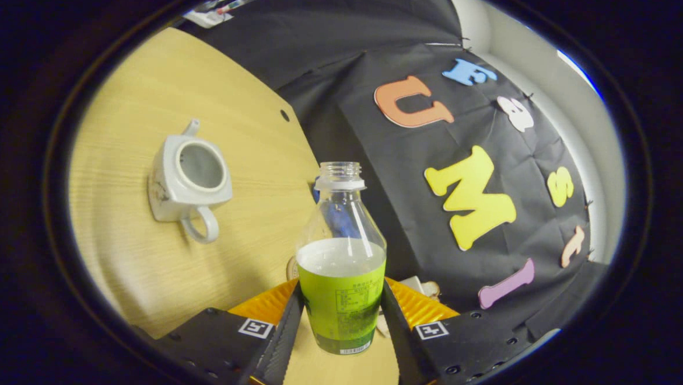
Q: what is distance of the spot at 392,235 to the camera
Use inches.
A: Looks like 24.5 in.
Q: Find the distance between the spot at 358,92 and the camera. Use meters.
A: I'd estimate 0.800 m.
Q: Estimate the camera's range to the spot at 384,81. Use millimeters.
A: Estimated at 797 mm.
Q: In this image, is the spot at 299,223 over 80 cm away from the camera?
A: nope
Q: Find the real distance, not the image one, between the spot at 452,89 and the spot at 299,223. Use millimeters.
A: Approximately 1032 mm.
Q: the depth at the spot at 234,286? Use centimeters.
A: About 14.3 cm from the camera.
